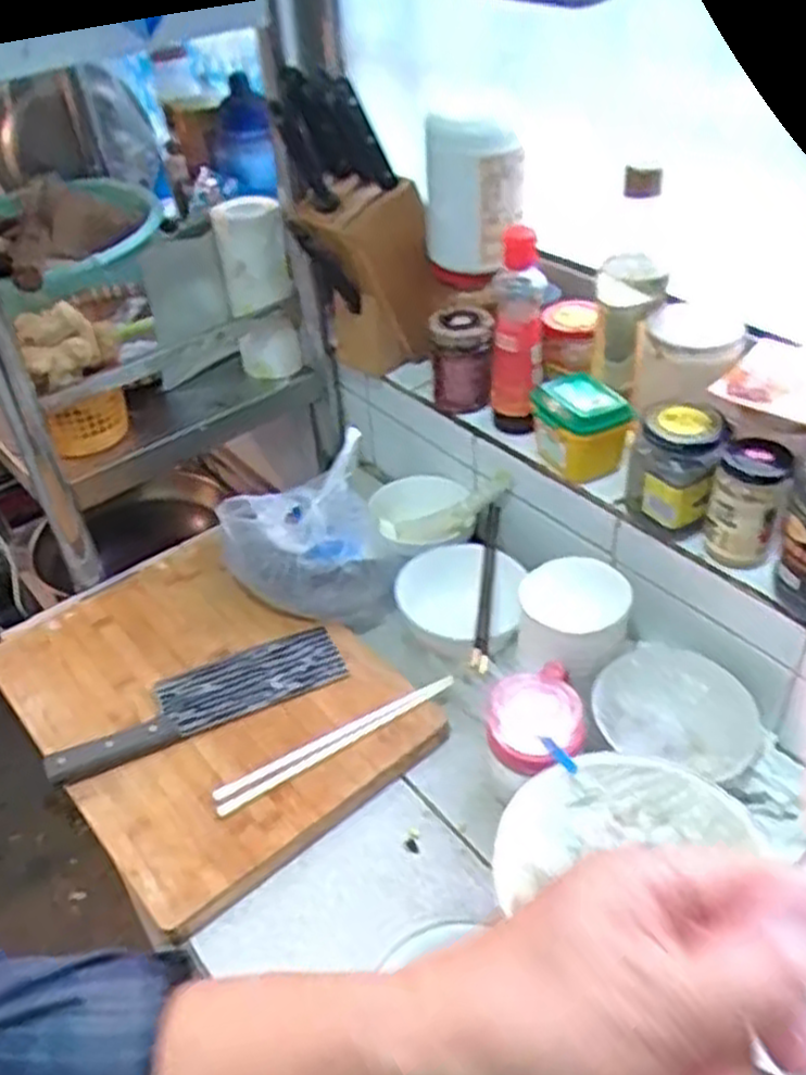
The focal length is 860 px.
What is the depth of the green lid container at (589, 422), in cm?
83.5
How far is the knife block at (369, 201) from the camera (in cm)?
92.2
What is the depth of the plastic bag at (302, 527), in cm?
88.7
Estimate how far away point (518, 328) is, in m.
0.829
